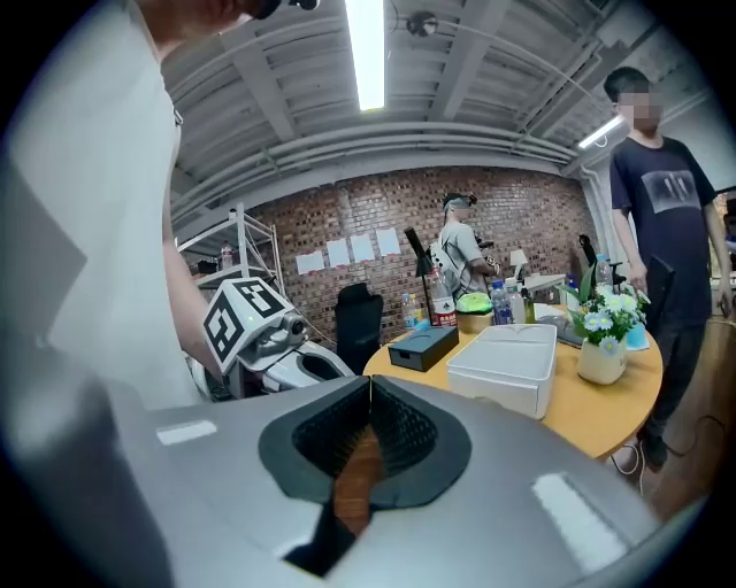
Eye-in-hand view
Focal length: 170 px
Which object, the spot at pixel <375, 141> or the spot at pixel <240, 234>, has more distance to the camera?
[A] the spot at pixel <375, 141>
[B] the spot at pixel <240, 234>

A

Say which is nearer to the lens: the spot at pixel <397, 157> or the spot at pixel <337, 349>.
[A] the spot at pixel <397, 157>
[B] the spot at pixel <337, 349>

B

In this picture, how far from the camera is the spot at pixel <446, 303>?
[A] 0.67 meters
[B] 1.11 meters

A

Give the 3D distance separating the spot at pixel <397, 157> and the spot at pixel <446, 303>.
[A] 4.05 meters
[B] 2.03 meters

B

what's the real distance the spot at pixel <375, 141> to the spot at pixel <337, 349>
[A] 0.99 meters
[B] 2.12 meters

B

